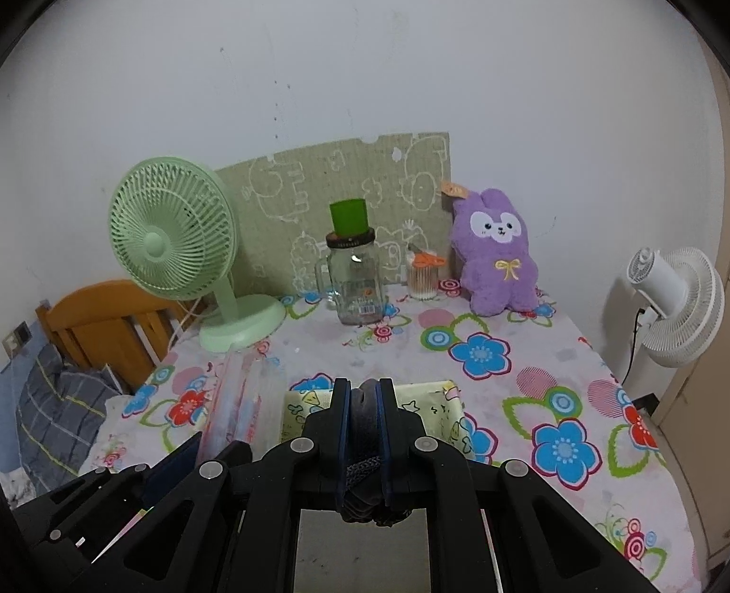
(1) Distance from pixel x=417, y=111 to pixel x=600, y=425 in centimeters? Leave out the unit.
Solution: 53.3
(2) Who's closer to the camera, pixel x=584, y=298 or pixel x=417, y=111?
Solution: pixel x=417, y=111
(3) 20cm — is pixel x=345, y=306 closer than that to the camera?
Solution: No
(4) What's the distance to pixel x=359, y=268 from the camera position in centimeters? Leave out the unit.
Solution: 41.6
